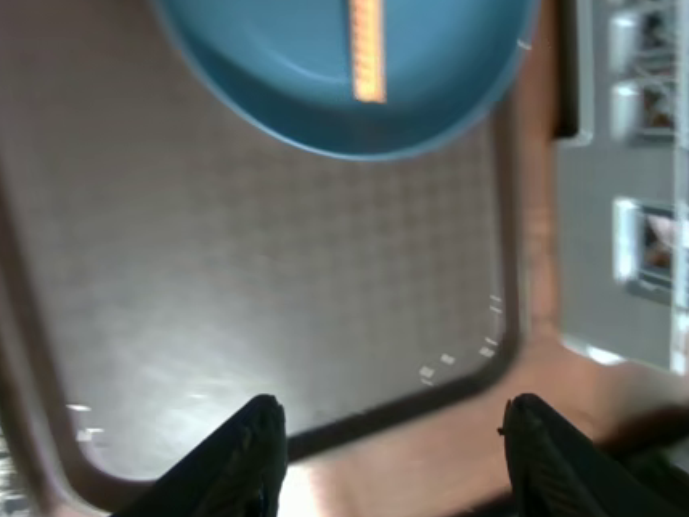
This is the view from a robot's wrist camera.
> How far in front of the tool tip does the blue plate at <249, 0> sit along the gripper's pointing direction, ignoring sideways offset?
22.6 cm
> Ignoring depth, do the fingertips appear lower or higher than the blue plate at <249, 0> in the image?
lower
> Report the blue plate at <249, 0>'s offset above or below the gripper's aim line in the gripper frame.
6.4 cm up
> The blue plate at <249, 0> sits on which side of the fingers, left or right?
left
